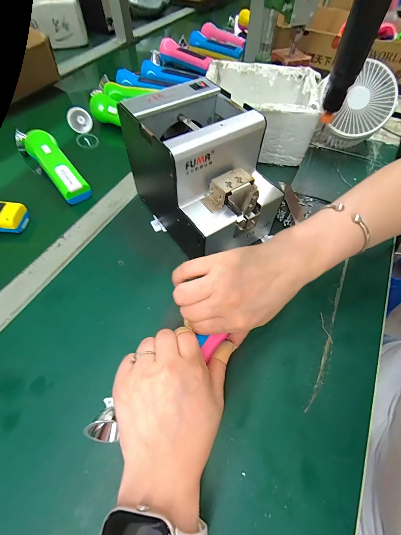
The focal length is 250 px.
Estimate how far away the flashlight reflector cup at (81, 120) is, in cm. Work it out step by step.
Opposite edges: (80, 107), (80, 134)
Physical size ≈ 5.6 cm
Size in the image = 134 − 107 = 27 px
Distance = focal length × physical size / size in the image = 250 × 5.6 / 27 = 51.9 cm
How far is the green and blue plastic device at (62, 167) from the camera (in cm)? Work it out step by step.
Opposite edges: (28, 131), (84, 200)
Physical size ≈ 14.9 cm
Size in the image = √((84 − 28)² + (200 − 131)²) = 89 px
Distance = focal length × physical size / size in the image = 250 × 14.9 / 89 = 41.9 cm
